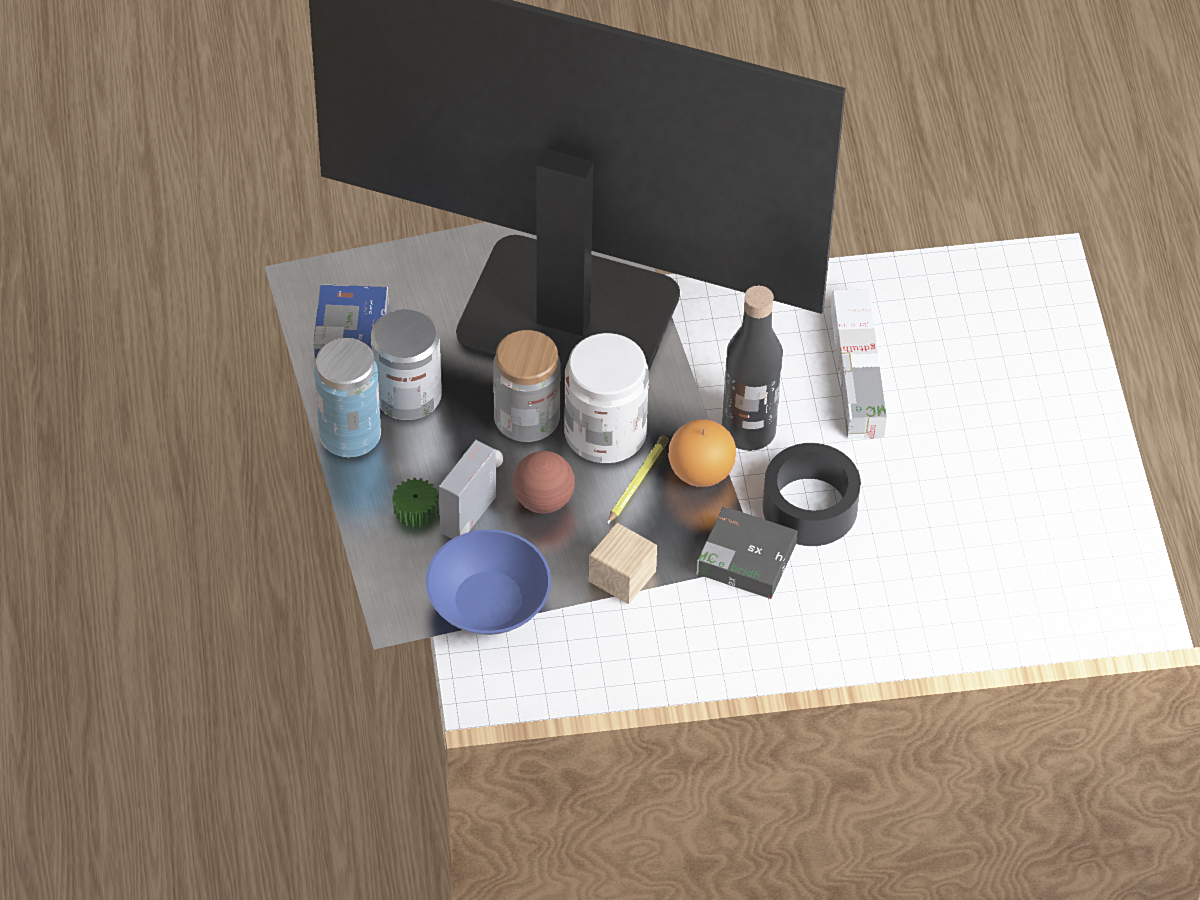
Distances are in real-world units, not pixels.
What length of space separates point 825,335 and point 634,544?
390mm

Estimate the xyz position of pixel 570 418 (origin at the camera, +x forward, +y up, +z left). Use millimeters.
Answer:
(4091, 34, 32)

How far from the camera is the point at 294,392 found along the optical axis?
5.27 metres

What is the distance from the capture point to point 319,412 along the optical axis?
13.400ft

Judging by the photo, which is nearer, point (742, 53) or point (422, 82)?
point (422, 82)

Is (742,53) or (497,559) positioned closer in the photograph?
(497,559)

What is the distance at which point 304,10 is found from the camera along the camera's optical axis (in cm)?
569.6

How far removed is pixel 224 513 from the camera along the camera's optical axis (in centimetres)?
515.0

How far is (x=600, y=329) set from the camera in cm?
422.3

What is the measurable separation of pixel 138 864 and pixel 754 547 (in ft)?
3.85

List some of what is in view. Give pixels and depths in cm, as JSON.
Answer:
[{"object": "box", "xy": [746, 552], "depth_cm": 402.6}]

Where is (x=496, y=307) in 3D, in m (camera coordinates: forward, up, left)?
(4.239, 0.159, 0.115)

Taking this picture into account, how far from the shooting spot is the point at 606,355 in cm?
405.4

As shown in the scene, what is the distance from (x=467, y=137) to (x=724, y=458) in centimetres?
43.9

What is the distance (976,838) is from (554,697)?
46.3 cm

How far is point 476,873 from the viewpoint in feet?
12.71

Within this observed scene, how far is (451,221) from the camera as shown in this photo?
545.8 centimetres

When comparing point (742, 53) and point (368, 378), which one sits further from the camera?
point (742, 53)
